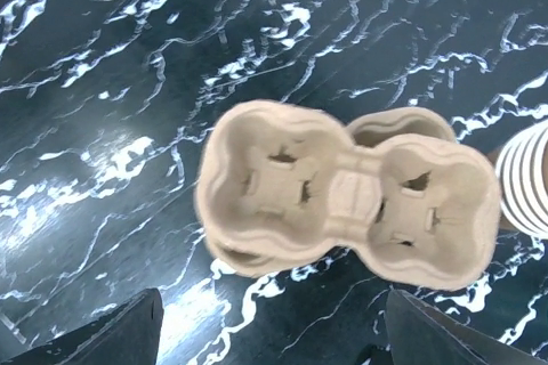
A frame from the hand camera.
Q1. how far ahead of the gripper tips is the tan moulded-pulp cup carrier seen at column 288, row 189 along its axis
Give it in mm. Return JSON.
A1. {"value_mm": 172}

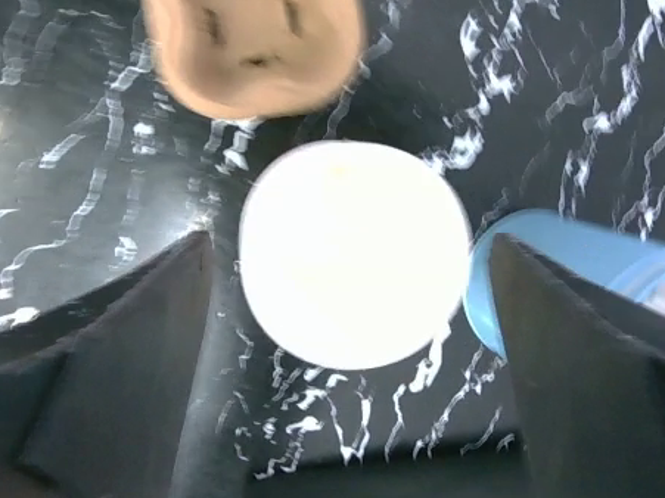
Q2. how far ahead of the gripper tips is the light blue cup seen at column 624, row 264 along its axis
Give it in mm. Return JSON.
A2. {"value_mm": 59}

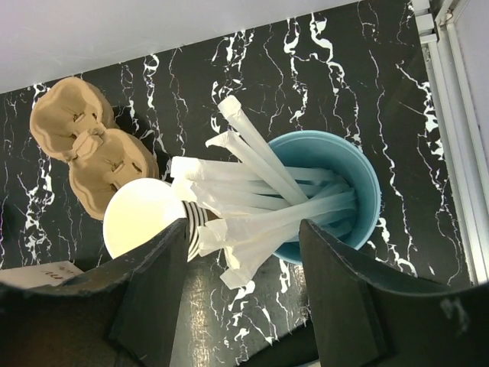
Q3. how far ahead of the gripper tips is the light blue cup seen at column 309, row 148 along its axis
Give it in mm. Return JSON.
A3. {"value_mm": 123}

